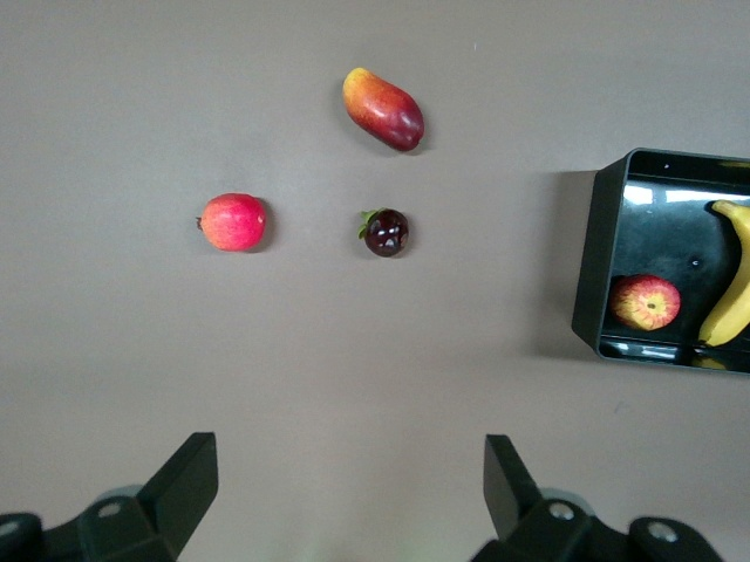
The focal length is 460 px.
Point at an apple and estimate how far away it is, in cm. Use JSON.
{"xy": [645, 301], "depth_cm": 54.8}
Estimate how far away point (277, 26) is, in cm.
59.3
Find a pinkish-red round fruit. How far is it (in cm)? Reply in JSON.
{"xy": [232, 219], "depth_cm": 55.7}
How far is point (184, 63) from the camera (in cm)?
60.4
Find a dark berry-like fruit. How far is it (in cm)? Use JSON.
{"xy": [383, 231], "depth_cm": 56.8}
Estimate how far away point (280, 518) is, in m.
0.68
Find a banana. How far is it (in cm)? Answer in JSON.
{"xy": [728, 319], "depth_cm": 57.5}
